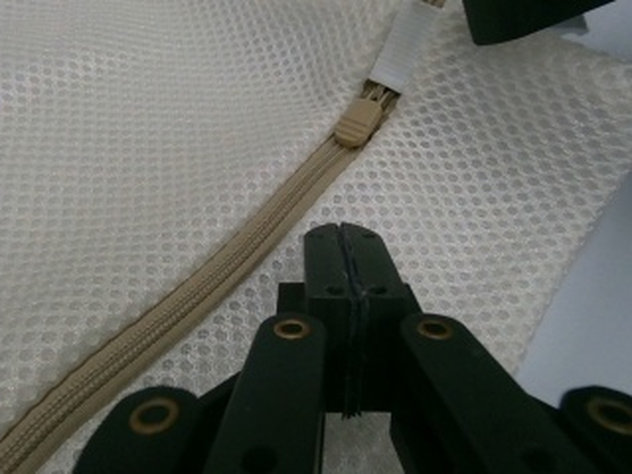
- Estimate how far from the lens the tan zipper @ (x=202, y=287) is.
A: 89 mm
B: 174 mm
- A: 89 mm
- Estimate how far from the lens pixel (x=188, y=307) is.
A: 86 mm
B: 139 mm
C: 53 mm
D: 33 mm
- A: 86 mm
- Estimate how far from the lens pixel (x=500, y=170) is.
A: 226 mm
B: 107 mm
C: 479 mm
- B: 107 mm
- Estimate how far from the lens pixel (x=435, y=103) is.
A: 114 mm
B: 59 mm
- A: 114 mm
